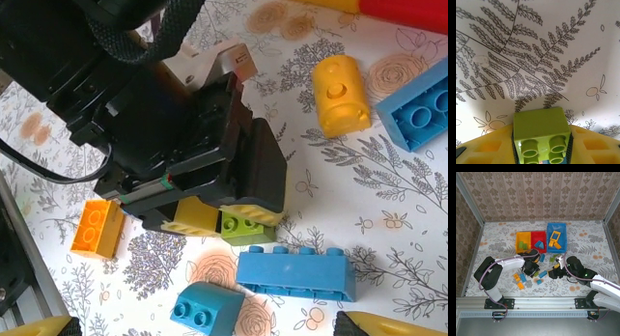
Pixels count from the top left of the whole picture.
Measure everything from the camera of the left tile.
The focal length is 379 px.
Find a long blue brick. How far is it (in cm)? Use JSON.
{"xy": [296, 274], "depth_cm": 21.0}
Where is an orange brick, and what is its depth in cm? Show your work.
Pixel: (97, 226)
Edges: (79, 222), (120, 236)
Size in the image = sqrt((120 - 79)^2 + (236 - 222)^2) = 43 px
Actual size ≈ 3.9 cm
Depth = focal length * actual size / size in the image = 379 * 3.9 / 43 = 34.4 cm
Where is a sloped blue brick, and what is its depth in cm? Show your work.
Pixel: (205, 309)
Edges: (176, 298), (237, 318)
Size in the image = sqrt((237 - 176)^2 + (318 - 298)^2) = 64 px
Actual size ≈ 4.1 cm
Depth = focal length * actual size / size in the image = 379 * 4.1 / 64 = 24.3 cm
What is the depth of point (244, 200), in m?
0.195
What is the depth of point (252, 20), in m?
0.370
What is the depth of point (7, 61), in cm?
15.3
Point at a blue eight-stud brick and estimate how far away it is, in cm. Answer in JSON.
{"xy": [442, 97], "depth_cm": 22.4}
